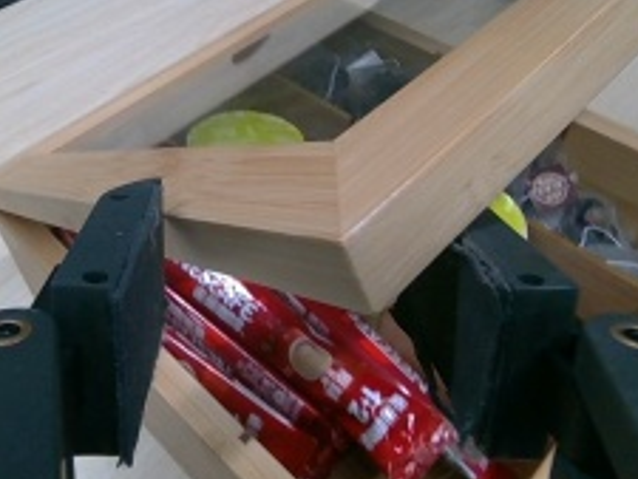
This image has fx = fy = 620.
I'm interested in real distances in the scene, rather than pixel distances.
* **distance the spot at pixel x=494, y=335 to the spot at pixel x=333, y=162:** 3.7 cm
* **closer to camera (the spot at pixel x=633, y=143 vs the spot at pixel x=489, y=327):** the spot at pixel x=489, y=327
* **the spot at pixel x=199, y=194 observed depth:** 11.4 cm
* **the spot at pixel x=494, y=335 observed depth:** 7.8 cm
* **farther from viewpoint the spot at pixel x=185, y=415 vs the spot at pixel x=543, y=211:** the spot at pixel x=543, y=211
* **the spot at pixel x=333, y=162 camera range:** 9.9 cm
